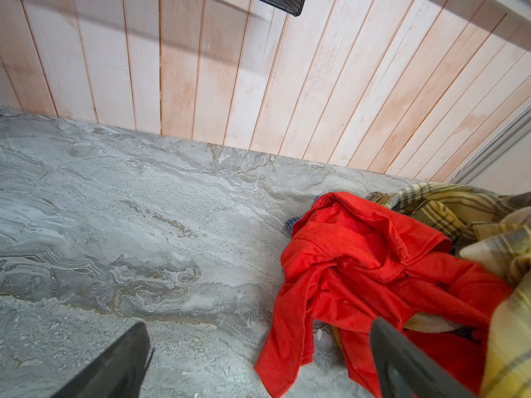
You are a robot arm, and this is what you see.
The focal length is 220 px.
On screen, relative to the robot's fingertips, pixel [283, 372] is lower.
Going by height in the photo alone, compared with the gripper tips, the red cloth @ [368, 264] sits higher.
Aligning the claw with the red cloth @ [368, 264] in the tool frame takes 0.115 m to the right and 0.067 m down.
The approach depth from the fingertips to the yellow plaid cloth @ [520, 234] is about 0.099 m.
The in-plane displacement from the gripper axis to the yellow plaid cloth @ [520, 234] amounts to 0.231 m to the right and 0.021 m down.
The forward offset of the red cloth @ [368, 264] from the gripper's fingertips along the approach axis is 0.117 m.
